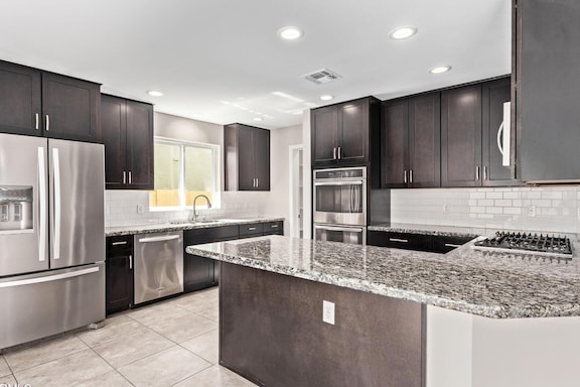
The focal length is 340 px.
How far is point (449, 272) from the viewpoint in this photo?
1.52 metres

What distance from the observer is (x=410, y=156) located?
13.0 feet

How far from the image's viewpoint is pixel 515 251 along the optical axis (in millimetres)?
2145

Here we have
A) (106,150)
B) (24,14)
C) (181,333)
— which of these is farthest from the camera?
(106,150)

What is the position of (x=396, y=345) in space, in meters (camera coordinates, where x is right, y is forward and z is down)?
(0.48, 1.54, 0.69)

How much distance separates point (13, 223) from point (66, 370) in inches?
50.1

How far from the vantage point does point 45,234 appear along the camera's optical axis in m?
2.83

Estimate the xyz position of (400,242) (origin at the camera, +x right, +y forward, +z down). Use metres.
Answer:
(1.20, 3.70, 0.53)

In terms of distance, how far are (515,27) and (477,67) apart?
51.7 inches

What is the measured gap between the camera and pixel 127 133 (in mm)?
3927

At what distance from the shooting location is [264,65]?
9.66 ft

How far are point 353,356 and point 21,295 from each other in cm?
275

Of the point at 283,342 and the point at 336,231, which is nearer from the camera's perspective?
the point at 283,342

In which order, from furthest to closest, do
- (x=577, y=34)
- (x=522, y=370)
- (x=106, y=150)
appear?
1. (x=106, y=150)
2. (x=577, y=34)
3. (x=522, y=370)

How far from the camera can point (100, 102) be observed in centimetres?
336

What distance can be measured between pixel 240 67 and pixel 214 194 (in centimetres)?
274

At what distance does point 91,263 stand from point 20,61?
6.08 feet

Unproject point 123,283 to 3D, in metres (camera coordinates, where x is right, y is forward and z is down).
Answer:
(-1.80, 3.60, 0.97)

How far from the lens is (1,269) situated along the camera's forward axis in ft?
8.65

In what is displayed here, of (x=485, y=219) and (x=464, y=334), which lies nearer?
(x=464, y=334)

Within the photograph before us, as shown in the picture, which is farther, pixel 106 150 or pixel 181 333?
pixel 106 150

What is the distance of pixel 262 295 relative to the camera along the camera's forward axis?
2109mm

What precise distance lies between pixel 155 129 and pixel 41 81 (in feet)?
5.43
